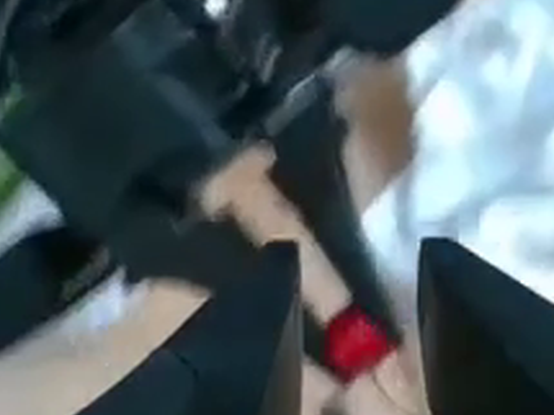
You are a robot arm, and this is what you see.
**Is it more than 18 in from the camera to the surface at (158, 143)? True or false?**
False.

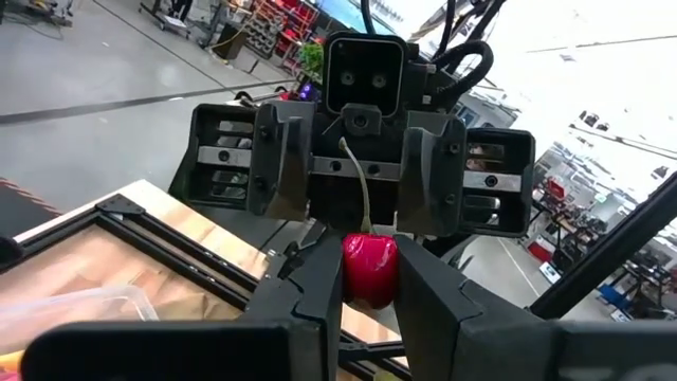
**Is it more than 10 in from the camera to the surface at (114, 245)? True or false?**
True.

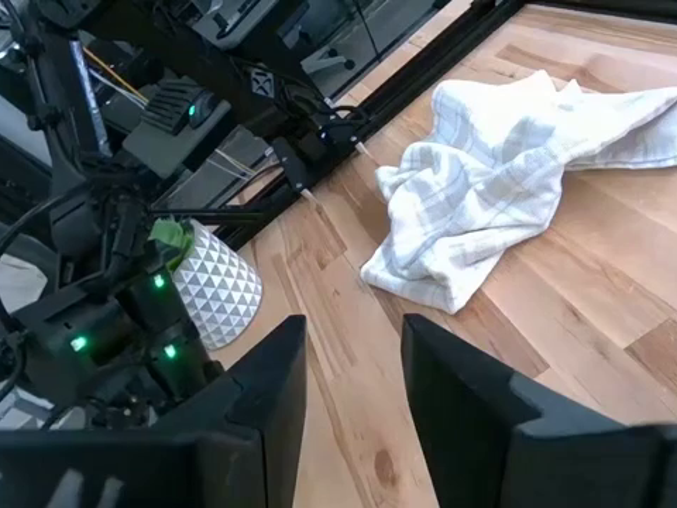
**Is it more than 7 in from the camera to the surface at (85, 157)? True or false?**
True.

